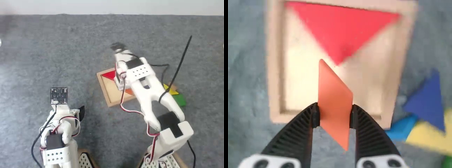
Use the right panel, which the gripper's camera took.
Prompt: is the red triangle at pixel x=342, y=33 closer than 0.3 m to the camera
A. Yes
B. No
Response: A.

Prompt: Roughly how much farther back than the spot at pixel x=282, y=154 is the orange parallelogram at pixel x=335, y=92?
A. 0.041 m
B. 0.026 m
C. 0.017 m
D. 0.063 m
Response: A.

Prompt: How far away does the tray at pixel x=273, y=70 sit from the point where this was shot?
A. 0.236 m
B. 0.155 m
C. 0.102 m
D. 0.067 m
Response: B.

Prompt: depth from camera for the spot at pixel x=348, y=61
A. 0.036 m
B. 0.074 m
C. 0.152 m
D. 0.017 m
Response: C.

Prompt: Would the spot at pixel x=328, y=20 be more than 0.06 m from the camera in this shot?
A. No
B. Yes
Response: B.

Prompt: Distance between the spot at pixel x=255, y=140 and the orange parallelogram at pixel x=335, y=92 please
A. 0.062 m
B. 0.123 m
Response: B.

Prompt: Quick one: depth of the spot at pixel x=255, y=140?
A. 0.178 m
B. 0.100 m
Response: A.

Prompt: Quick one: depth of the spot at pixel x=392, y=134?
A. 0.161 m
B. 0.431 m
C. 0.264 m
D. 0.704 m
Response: A.

